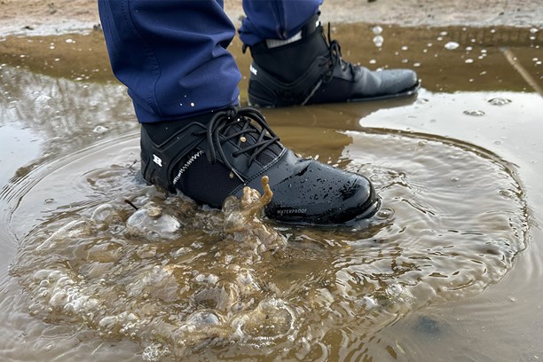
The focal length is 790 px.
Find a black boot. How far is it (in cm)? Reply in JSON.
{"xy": [244, 162], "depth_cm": 88.9}
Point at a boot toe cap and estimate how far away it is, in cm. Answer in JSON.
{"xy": [322, 197], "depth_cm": 86.6}
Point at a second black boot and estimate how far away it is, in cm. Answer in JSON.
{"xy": [318, 74], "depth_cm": 125.2}
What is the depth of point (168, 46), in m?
0.889
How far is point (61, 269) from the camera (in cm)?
79.3
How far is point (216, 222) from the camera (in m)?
0.880
